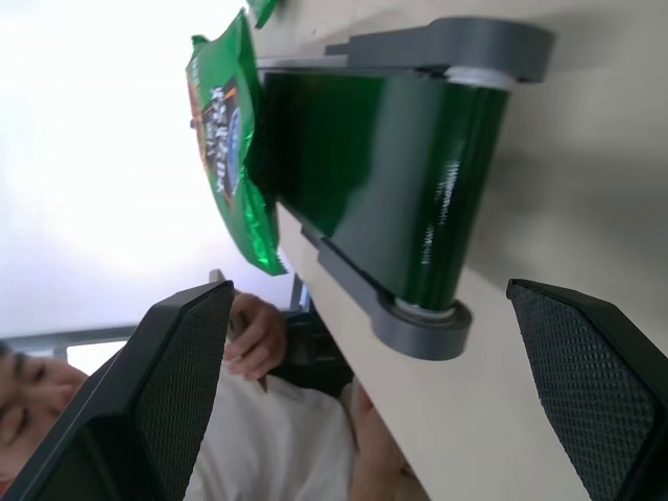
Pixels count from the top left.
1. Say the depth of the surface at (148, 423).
6.0 cm
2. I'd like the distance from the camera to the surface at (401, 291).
13.8 cm
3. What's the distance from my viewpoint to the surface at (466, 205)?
11.9 cm
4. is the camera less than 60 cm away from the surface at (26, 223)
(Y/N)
N
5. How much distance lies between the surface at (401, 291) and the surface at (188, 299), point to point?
7.7 cm
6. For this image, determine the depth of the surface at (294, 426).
63.3 cm
